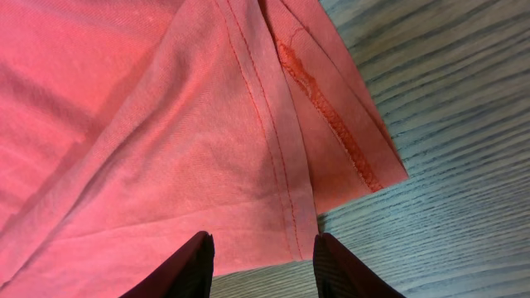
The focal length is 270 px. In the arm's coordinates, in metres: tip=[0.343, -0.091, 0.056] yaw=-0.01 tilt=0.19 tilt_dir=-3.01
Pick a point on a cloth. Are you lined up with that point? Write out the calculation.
Cloth: at (192, 124)
Where the gripper would land: (284, 161)
Error right in the image ≈ -0.053 m
Error up in the image ≈ 0.017 m
Image right, in the arm's axes = (cos(yaw), sin(yaw)) = (cos(-0.01), sin(-0.01)) = (1.000, -0.010)
Image up, in the arm's axes = (-sin(yaw), cos(yaw)) = (0.010, 1.000)
Move = error right · image right + error up · image up = -0.053 · (1.000, -0.010) + 0.017 · (0.010, 1.000) = (-0.053, 0.018) m
New position = tip + move = (0.343, -0.091) + (-0.053, 0.018) = (0.290, -0.073) m
Length of the move = √((-0.053)² + 0.018²) = 0.056 m
Lined up (within 0.02 m)? 0.056 ≥ 0.02, so no
